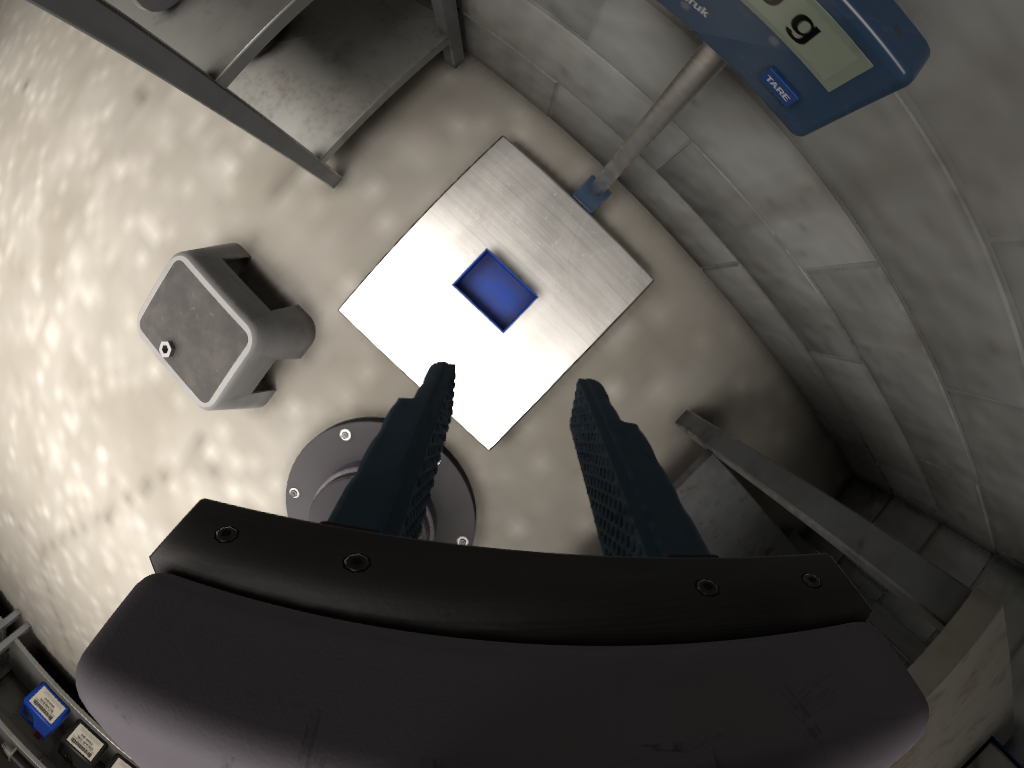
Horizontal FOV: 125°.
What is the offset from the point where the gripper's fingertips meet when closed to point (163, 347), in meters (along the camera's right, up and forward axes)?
(-0.732, 0.082, 0.588)

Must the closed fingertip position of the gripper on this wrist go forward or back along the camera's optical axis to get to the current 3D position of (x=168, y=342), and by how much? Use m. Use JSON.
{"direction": "forward", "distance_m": 0.583}

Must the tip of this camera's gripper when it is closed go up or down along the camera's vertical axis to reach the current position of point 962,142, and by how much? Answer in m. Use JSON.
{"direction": "up", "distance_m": 0.216}

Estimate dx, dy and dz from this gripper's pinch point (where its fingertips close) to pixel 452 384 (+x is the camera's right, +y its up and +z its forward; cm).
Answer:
(-2.5, 0.5, -2.0)

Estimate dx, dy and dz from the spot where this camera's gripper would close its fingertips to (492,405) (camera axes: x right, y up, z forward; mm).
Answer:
(-42, -40, 779)

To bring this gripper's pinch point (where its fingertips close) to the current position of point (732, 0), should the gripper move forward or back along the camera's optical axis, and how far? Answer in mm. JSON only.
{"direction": "forward", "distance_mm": 30}

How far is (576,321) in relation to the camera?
3.156ft

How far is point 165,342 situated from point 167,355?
0.028 m

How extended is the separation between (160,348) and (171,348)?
0.105 feet

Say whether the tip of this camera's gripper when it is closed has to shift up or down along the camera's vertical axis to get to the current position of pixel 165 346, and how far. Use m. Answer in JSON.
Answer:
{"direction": "up", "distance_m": 0.084}

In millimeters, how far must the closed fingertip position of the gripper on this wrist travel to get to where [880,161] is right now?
472

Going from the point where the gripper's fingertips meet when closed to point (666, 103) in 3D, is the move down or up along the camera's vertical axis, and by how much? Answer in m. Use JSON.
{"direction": "up", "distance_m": 0.332}

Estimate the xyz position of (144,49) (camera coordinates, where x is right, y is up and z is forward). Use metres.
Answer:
(-0.387, 0.352, 0.295)

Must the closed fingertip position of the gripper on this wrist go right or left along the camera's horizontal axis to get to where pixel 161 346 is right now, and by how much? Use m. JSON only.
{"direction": "left", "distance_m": 0.734}

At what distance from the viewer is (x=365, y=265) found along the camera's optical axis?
1.009 metres

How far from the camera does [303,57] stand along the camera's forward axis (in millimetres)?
781

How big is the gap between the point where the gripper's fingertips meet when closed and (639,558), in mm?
135

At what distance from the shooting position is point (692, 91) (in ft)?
1.344

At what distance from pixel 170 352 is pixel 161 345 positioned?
0.096ft

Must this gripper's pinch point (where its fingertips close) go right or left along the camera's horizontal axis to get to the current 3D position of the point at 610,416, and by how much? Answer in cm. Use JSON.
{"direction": "right", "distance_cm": 3.4}
